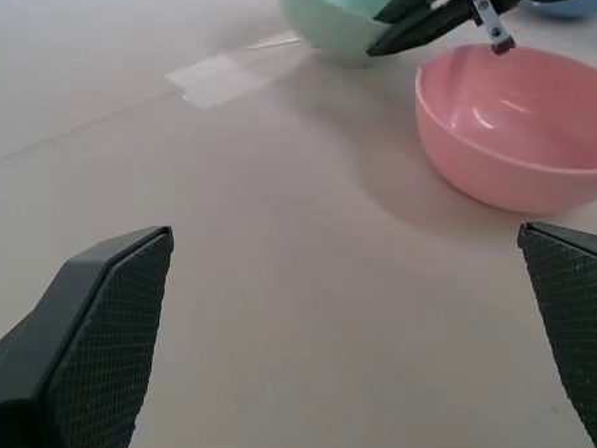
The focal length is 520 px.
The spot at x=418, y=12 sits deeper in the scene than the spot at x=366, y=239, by 61 mm.
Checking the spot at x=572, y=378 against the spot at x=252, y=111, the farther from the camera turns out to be the spot at x=252, y=111.
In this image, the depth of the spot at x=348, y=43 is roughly 363 mm.
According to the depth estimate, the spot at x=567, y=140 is 319 mm from the camera.
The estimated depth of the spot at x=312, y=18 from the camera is 355 mm.
